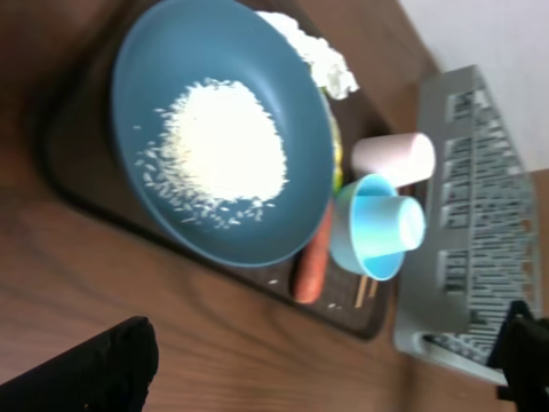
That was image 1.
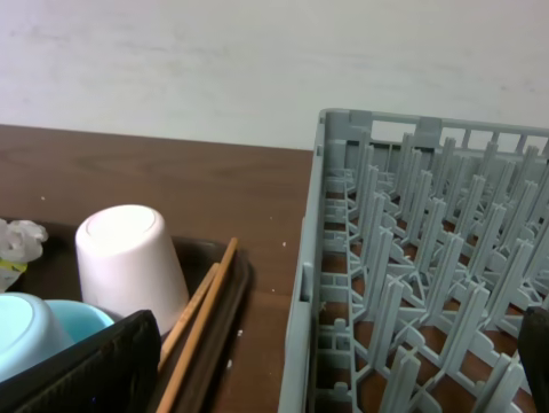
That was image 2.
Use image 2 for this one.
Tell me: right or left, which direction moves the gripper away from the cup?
right

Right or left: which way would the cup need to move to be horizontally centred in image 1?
left

